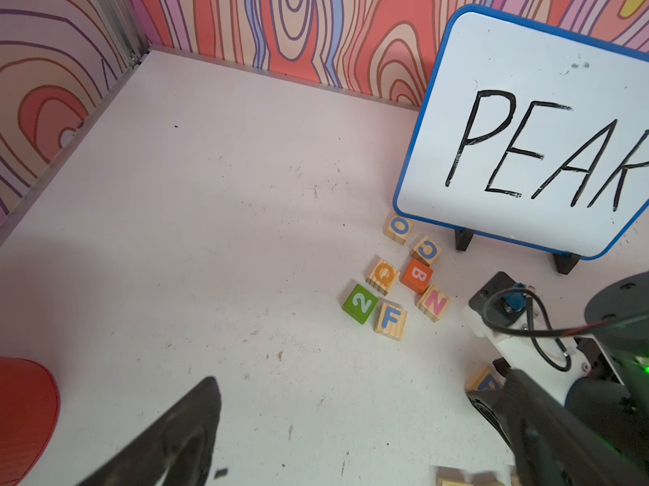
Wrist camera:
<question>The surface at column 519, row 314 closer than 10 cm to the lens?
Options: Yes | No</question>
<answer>No</answer>
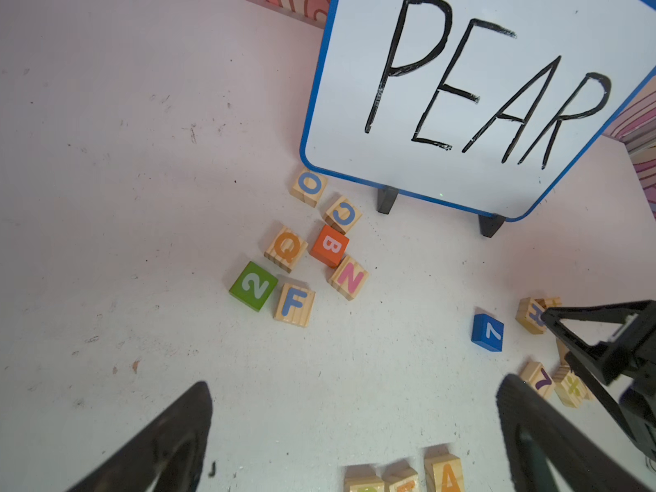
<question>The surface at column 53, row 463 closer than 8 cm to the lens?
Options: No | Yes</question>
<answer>No</answer>
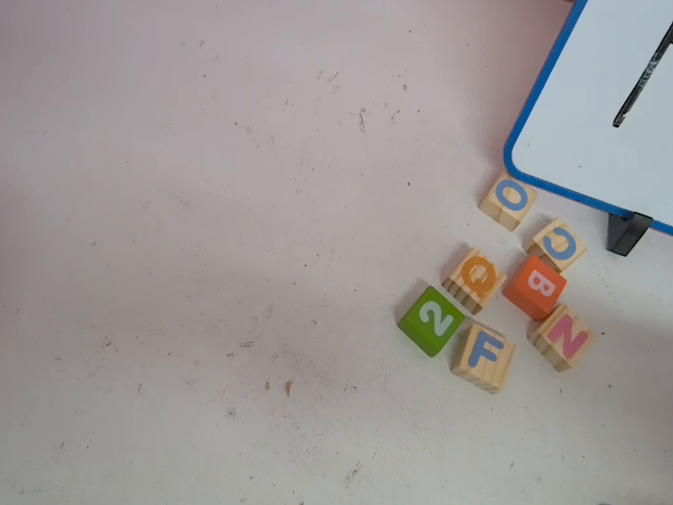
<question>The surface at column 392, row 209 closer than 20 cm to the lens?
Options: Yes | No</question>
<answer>No</answer>
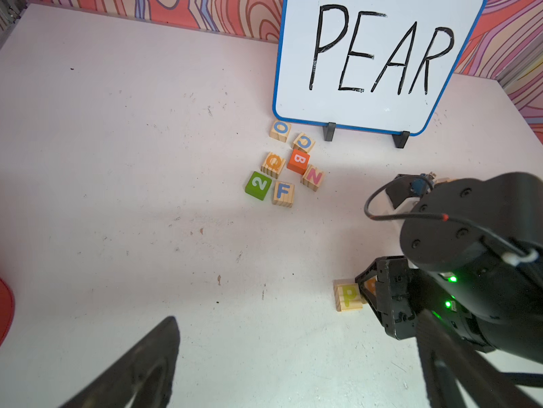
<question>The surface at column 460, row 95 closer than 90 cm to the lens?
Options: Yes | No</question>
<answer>Yes</answer>
